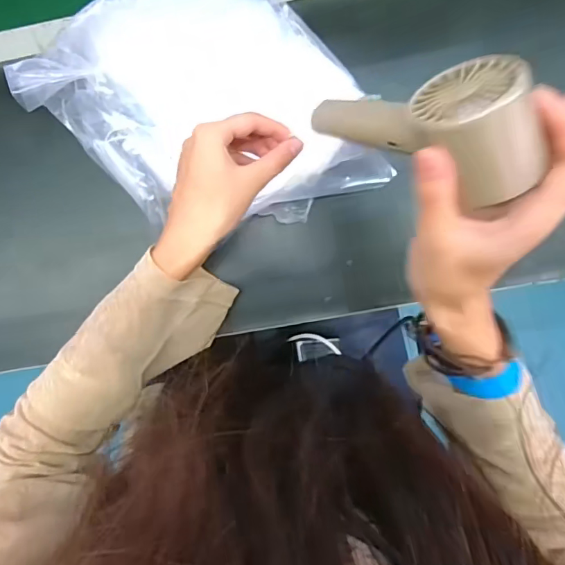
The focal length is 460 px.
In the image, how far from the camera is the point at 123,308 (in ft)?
1.039

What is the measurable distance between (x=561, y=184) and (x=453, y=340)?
11.3 centimetres

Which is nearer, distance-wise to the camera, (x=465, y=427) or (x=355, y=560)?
(x=355, y=560)

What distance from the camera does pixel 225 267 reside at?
0.435 m

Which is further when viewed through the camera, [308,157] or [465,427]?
[308,157]

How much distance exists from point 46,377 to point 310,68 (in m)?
0.355

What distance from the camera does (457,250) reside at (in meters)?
0.274

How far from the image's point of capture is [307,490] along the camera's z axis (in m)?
0.281

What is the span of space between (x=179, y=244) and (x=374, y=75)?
1.039 feet

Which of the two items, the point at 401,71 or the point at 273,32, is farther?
the point at 401,71

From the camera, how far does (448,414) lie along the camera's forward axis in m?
0.391

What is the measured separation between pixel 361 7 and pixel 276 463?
0.430 m

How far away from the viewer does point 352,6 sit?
0.454 meters

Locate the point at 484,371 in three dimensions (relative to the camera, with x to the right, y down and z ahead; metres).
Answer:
(0.128, 0.055, 0.332)

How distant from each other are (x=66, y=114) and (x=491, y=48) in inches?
16.26

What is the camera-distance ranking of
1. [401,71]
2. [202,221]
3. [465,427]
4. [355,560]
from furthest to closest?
1. [401,71]
2. [465,427]
3. [202,221]
4. [355,560]

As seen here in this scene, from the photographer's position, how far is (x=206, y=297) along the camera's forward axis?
1.206 ft

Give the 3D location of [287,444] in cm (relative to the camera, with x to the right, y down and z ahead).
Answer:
(0.0, 10.1, 30.4)

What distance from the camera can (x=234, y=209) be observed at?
0.315 m

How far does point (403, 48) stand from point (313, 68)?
119 millimetres

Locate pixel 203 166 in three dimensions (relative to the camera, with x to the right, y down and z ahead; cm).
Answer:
(-5.7, -8.2, 31.0)

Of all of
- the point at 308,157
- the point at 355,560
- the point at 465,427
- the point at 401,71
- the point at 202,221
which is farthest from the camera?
the point at 401,71

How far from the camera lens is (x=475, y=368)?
332 millimetres
